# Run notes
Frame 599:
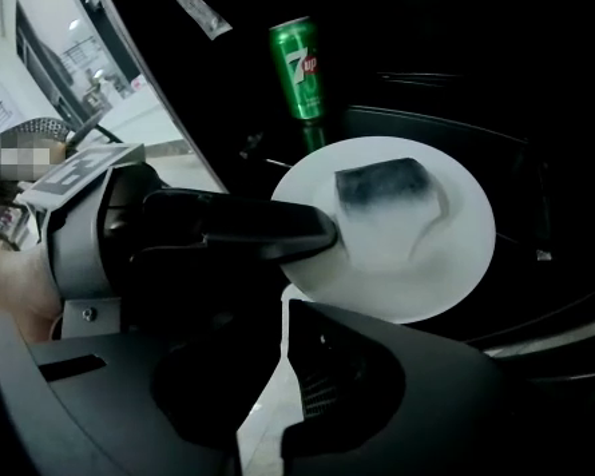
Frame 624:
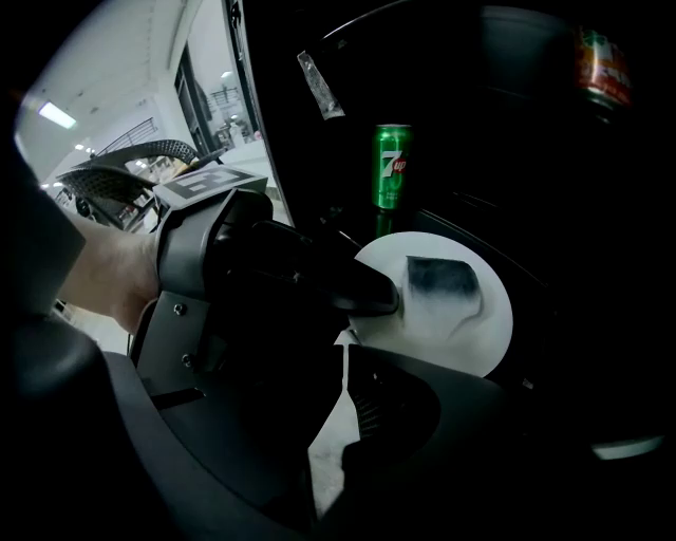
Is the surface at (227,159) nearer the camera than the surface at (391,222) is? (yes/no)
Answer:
No
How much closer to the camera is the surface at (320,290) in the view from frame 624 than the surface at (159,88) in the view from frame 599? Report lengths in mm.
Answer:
44
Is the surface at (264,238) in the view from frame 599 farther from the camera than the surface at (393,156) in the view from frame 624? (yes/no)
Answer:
No
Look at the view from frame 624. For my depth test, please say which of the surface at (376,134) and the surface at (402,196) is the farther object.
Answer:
surface at (402,196)
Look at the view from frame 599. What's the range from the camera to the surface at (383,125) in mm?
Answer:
204
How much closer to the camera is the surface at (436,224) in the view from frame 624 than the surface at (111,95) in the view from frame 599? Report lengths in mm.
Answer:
585
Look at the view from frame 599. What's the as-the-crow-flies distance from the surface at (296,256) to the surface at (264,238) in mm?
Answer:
24
